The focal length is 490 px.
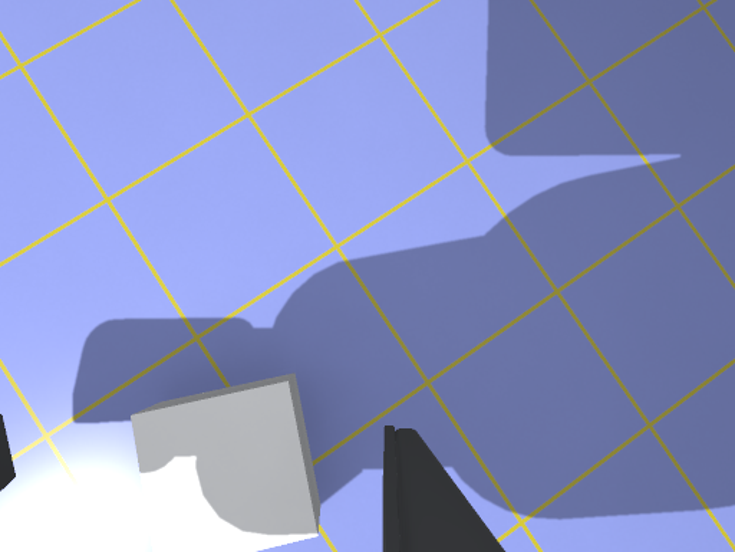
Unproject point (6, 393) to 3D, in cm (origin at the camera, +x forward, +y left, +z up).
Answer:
(9.7, 7.2, -2.3)

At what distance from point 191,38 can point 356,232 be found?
56mm

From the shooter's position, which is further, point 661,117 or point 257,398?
point 661,117

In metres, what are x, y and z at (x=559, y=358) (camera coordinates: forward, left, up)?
(0.105, -0.041, -0.018)

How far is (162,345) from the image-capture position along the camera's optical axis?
0.10 m

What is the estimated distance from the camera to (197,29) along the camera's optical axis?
10.7 cm

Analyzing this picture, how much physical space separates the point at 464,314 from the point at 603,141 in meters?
0.05

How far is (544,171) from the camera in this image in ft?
0.36

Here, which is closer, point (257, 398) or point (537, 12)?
point (257, 398)

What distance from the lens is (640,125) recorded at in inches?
4.38

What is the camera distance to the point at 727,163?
11.2 cm

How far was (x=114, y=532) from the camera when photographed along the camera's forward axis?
0.315 ft

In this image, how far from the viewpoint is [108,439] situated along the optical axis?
0.320 ft

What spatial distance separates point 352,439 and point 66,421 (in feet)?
0.19

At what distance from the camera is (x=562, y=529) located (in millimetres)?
102

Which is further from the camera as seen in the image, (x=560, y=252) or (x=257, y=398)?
(x=560, y=252)

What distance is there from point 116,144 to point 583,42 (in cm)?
10.6
